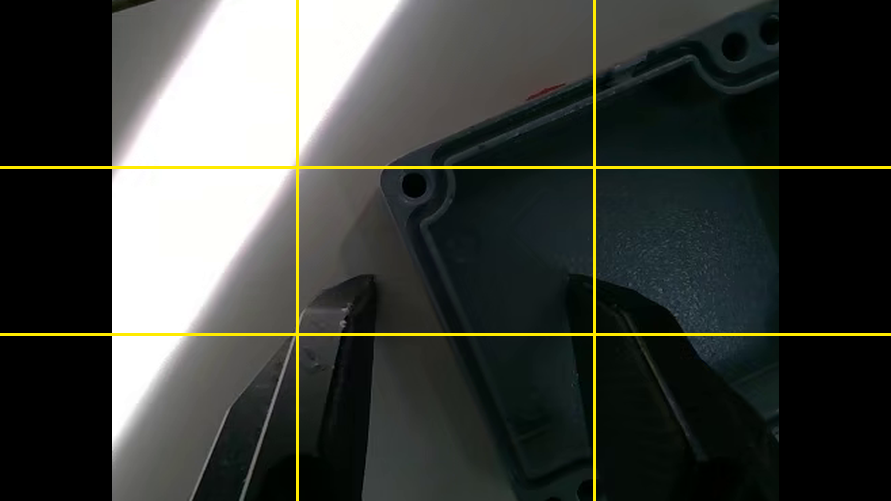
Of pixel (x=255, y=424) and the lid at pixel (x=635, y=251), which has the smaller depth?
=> I'd say pixel (x=255, y=424).
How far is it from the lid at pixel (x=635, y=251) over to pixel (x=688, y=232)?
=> Approximately 11 millimeters.
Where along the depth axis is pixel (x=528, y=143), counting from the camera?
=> The camera is 97 millimeters from pixel (x=528, y=143).
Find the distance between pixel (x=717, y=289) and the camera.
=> Around 105 millimeters.
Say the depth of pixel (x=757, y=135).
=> Its depth is about 100 millimeters.
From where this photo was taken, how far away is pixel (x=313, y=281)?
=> Close to 112 millimeters.
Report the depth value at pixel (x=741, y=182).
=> The depth is 103 millimeters.
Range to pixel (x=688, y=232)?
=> It's roughly 104 millimeters from the lens.
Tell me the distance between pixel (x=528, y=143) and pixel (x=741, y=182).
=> Approximately 42 millimeters.
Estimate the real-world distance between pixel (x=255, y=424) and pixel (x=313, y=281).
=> About 54 millimeters apart.
